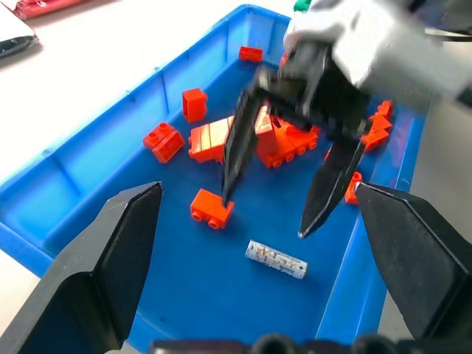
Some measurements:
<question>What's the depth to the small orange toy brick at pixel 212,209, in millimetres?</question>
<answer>211 millimetres</answer>
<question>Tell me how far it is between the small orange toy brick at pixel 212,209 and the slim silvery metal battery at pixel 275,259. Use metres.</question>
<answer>0.058 metres</answer>
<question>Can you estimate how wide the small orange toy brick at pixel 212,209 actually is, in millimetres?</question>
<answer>29 millimetres</answer>
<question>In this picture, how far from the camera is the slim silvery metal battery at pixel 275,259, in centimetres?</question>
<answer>19.8 centimetres</answer>
